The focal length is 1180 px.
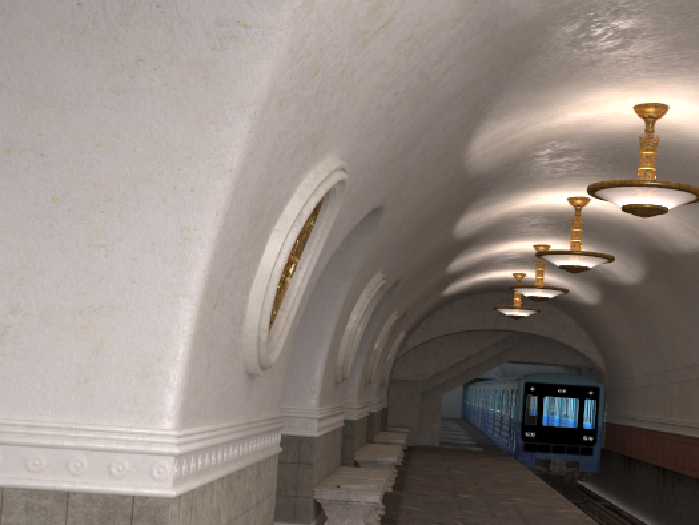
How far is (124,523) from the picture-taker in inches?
181

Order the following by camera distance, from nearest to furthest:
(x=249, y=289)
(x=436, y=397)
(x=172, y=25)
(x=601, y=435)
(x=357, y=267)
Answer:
(x=172, y=25)
(x=249, y=289)
(x=357, y=267)
(x=601, y=435)
(x=436, y=397)

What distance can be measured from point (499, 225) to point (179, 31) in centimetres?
1276

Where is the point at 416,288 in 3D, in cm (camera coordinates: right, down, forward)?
(105, 41, 1861)

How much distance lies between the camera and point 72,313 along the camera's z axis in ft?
15.4

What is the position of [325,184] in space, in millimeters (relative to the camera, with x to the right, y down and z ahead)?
(-116, -390, 6017)

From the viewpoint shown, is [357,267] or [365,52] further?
[357,267]

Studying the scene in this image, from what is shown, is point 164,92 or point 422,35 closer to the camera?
point 164,92

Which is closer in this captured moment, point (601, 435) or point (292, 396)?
point (292, 396)

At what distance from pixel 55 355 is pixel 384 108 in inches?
102

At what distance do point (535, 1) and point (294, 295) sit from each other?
213 cm

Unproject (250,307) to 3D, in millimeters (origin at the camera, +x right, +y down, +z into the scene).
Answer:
(-474, 219, 5805)

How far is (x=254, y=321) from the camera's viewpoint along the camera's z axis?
19.2 ft

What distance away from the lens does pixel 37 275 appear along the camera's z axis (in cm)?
470

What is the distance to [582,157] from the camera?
40.2 feet

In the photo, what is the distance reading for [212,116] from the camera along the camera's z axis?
14.5 ft

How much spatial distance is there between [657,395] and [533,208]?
28.9ft

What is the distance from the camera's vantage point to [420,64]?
6.38 metres

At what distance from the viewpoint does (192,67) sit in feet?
14.0

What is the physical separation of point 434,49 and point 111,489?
297 centimetres

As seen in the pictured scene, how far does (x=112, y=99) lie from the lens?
14.5ft

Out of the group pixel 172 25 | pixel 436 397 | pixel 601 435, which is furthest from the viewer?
pixel 436 397

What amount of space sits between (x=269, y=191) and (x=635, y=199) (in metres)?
5.24
